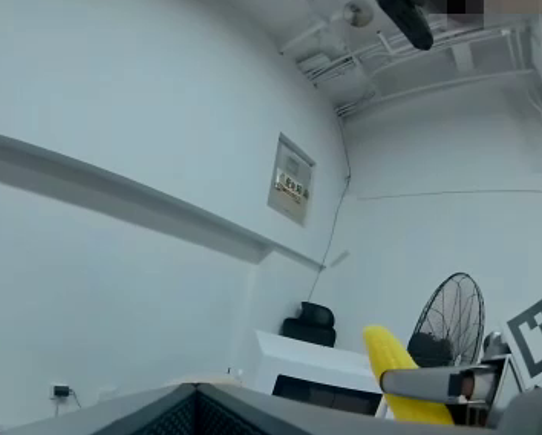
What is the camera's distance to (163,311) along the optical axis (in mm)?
1057

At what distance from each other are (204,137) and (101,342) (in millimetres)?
1190

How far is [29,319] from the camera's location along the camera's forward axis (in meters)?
0.555

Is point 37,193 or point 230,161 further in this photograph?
point 230,161

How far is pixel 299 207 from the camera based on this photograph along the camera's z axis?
178.8 centimetres

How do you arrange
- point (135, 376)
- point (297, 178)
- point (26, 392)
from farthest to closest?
point (297, 178) > point (135, 376) > point (26, 392)

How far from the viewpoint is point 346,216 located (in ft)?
7.096

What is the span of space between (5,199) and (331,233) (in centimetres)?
223.8

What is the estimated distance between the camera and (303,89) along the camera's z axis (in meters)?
2.021

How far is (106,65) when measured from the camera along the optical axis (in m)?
0.842

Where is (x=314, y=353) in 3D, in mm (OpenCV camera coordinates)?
(137, 354, 575)

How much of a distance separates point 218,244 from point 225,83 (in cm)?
98.6

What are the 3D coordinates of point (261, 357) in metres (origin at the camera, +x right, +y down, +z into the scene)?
(-0.006, 0.301, 0.452)

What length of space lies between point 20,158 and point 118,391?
4.196ft

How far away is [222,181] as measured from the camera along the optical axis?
1.256 meters

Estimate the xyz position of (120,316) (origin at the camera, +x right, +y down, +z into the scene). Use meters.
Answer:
(-0.715, 0.467, 0.877)

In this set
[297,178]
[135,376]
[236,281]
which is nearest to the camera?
[135,376]

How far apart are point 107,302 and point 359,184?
2189 millimetres

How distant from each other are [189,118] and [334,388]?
1.259m

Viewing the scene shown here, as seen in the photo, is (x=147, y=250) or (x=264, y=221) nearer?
(x=147, y=250)

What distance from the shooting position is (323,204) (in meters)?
2.034

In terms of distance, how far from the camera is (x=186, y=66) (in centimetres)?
116.6
